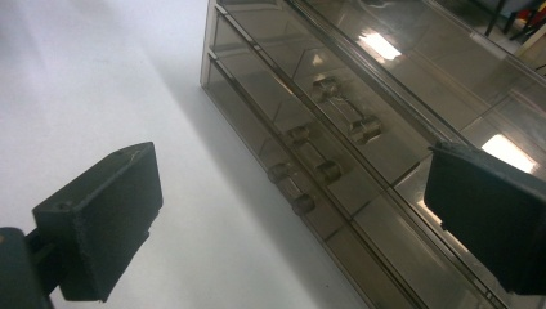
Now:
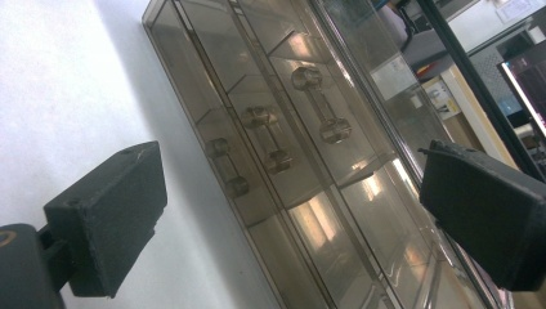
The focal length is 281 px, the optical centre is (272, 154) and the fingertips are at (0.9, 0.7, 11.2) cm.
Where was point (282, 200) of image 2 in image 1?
[346, 209]
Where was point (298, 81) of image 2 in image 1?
[317, 95]
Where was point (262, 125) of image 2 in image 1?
[305, 143]
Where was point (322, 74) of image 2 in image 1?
[339, 79]
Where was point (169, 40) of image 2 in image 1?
[222, 92]
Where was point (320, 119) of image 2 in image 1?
[345, 124]
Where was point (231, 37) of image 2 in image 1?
[261, 73]
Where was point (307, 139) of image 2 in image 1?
[346, 145]
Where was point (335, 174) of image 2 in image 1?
[384, 173]
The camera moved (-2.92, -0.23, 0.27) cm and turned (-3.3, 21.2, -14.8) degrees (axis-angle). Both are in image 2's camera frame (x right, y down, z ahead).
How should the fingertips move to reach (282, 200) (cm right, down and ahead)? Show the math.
Match in image 1: (346, 209)
Lens distortion: small
Corrected for the turn = (346, 209) rotated by (3.3, -21.2, 14.8) degrees = (227, 195)
Shift in x = 227 − 282 = -55 px
Pixels from centre = 227 − 272 = -45 px
Depth = (focal length × move right − pixels from centre × move ahead) / shift = (281 × (-2.92) − (-45) × 0.27) / (-55) = (-820.52 − (-12.15)) / (-55) = -808.37 / (-55) = 14.7 cm
Right of the camera = (x − centre x) × depth / focal length = (282 − 272) × 14.7 / 281 = 0.5 cm
Down from the camera = (y − centre y) × depth / focal length = (200 − 154) × 14.7 / 281 = 2.4 cm
Offset = (right, down, depth) − fingertips = (0.5, 2.4, 14.7) − (0.9, 0.7, 11.2) = (-0.4, 1.7, 3.5) cm
If I closed now, would that point be between the fingertips? no
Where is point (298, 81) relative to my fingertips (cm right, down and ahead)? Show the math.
Match in image 1: (317, 95)
Lens distortion: small
Corrected for the turn = (317, 95) rotated by (3.3, -21.2, 14.8) degrees = (229, 78)
Shift in x = 229 − 298 = -69 px
Pixels from centre = 229 − 272 = -43 px
Depth = (focal length × move right − pixels from centre × move ahead) / shift = (281 × (-2.92) − (-43) × 0.27) / (-69) = (-820.52 − (-11.61)) / (-69) = -808.91 / (-69) = 11.7 cm
Right of the camera = (x − centre x) × depth / focal length = (298 − 272) × 11.7 / 281 = 1.1 cm
Down from the camera = (y − centre y) × depth / focal length = (81 − 154) × 11.7 / 281 = -3.0 cm
Offset = (right, down, depth) − fingertips = (1.1, -3.0, 11.7) − (0.9, 0.7, 11.2) = (0.2, -3.7, 0.5) cm
If I closed now, would that point be between the fingertips? no
